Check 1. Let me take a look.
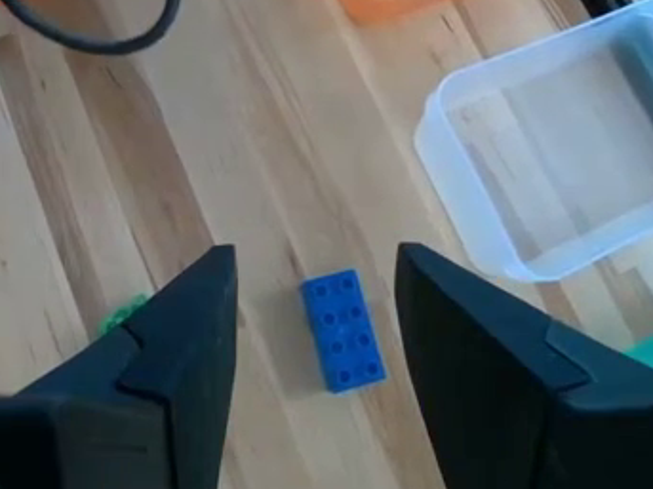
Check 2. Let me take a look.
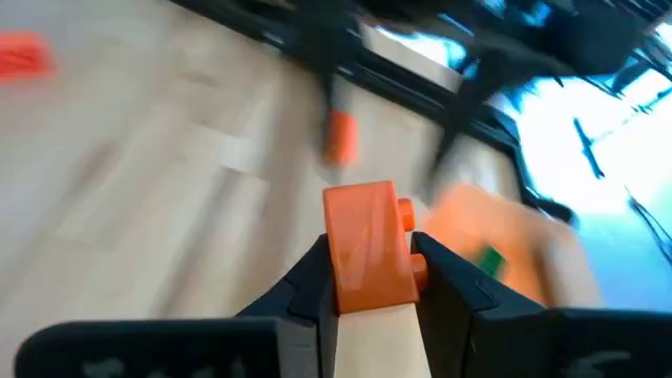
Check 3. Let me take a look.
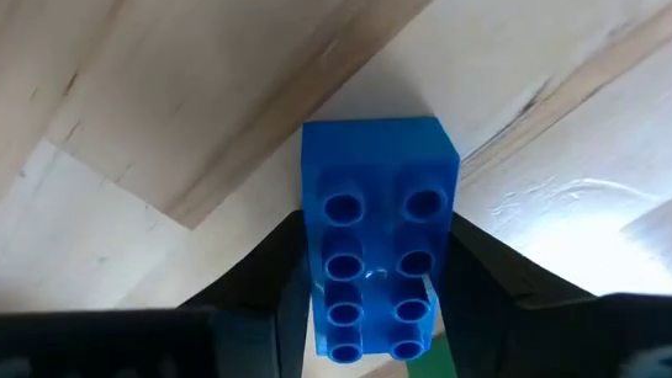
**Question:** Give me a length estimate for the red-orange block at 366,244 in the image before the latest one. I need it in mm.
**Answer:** 33 mm.

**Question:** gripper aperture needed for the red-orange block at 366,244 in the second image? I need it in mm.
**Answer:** 21 mm.

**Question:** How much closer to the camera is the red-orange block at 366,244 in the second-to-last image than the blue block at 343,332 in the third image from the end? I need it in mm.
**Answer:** 265 mm.

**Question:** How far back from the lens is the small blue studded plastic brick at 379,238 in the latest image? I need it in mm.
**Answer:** 82 mm.

